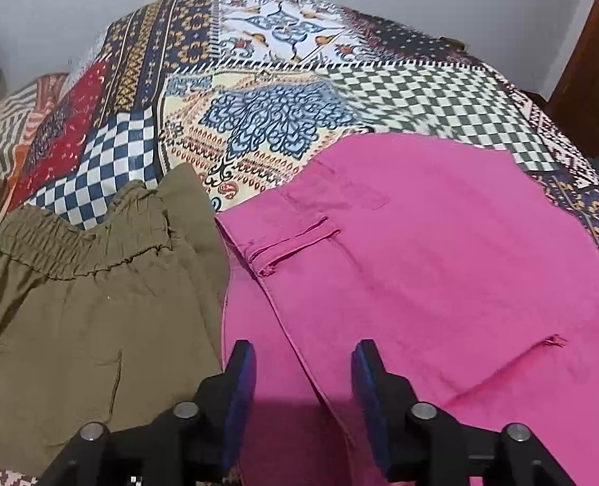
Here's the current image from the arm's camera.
Q1. Need depth of the surface at <187, 206> from the camera.
A1. 0.222 metres.

Q2. Estimate how far from the lens the surface at <368, 178> is.
A2. 0.191 metres.

Q3. Let me know the depth of the surface at <60, 280>.
A3. 0.178 metres.

Q4. Checking: how far is the surface at <357, 457> from my camera right now?
A4. 0.093 metres.

Q5. If I'm looking through this camera, how far away is the surface at <422, 213>?
A5. 0.174 metres.

Q6. Checking: how far is the surface at <475, 342> from my camera right now?
A6. 0.128 metres.

